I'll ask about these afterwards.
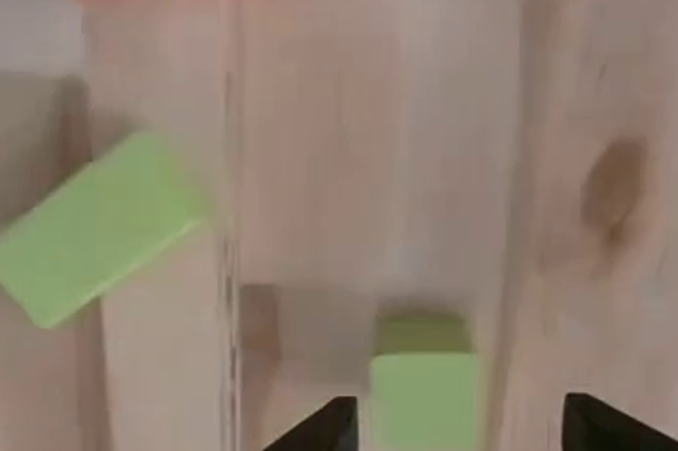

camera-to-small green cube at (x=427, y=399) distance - 0.173 m
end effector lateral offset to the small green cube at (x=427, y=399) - left: 0.006 m
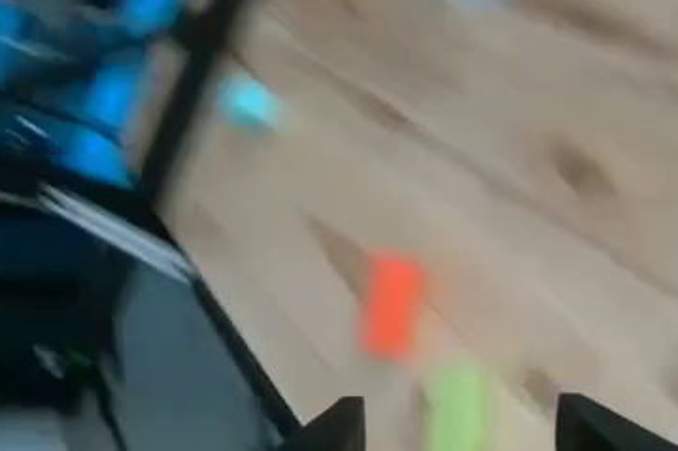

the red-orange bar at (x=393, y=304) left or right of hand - left
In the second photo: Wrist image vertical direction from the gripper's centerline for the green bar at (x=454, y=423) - down
